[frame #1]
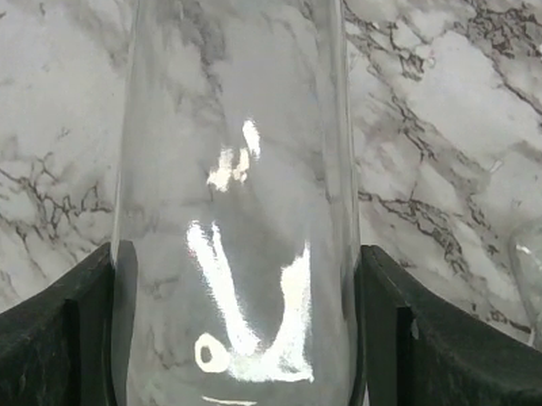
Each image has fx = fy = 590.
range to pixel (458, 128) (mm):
247
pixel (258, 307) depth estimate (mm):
118
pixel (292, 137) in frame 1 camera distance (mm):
131
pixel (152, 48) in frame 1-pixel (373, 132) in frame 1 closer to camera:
pixel (152, 48) in frame 1
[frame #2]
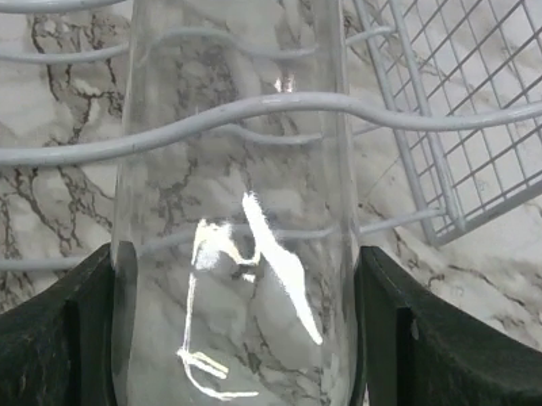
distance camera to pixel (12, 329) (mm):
91
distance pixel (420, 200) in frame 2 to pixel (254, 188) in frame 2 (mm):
139
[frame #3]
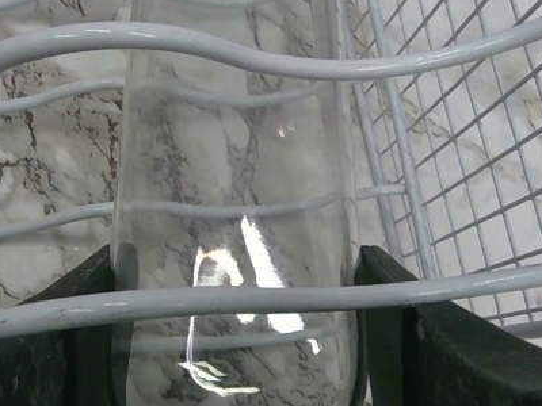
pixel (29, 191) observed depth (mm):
188
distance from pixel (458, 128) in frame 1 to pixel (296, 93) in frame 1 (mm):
134
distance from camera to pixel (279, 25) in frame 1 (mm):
139
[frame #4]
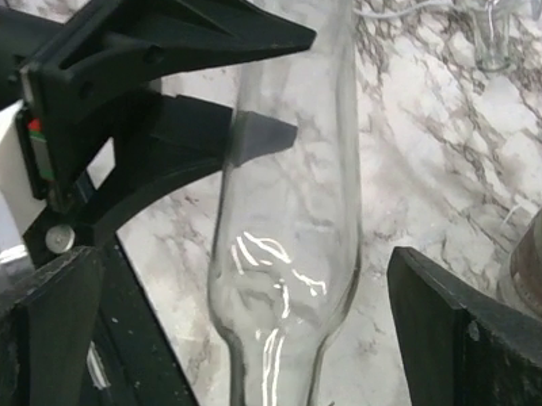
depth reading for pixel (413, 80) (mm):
544
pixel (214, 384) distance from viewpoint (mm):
492
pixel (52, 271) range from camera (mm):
122
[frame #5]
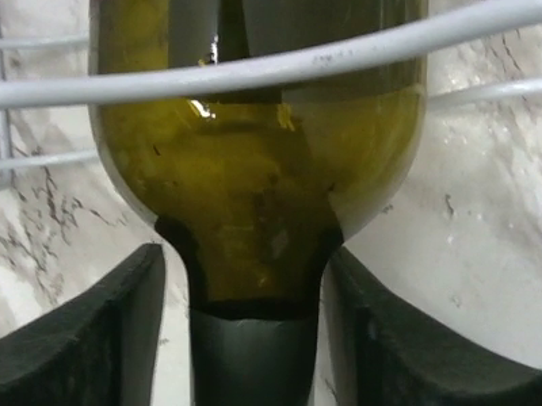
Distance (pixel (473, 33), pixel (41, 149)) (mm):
186
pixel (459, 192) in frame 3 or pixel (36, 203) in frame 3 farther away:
pixel (459, 192) in frame 3
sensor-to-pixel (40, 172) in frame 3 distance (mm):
190
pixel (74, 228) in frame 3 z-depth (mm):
187
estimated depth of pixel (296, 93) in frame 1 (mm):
135
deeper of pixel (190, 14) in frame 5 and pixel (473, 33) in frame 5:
pixel (190, 14) in frame 5
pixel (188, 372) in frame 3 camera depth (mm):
116
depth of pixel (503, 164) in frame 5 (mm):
170
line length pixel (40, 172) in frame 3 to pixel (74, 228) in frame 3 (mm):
22
